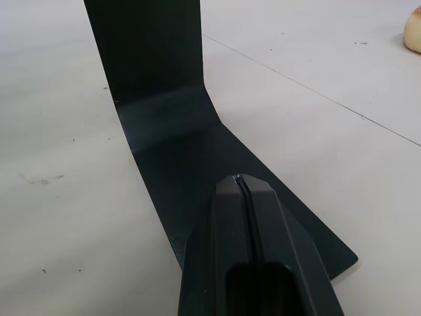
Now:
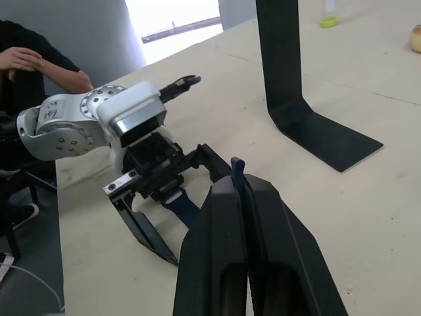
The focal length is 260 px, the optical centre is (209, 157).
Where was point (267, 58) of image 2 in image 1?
out of view
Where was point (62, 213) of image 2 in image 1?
out of view
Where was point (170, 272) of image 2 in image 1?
out of view
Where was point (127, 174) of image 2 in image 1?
out of view
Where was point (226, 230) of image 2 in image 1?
on the gripper
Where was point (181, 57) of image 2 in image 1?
out of view
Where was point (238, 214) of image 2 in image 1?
on the gripper
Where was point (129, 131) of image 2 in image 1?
out of view
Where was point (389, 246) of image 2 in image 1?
out of view
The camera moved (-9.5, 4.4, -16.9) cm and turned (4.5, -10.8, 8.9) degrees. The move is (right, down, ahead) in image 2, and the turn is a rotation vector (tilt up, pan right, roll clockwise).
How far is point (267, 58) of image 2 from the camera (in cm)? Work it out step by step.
Same point in image 1: out of view, so can't triangulate
Depth: about 27.3 cm
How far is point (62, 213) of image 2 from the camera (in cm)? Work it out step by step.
Same point in image 1: out of view, so can't triangulate
Depth: about 29.9 cm
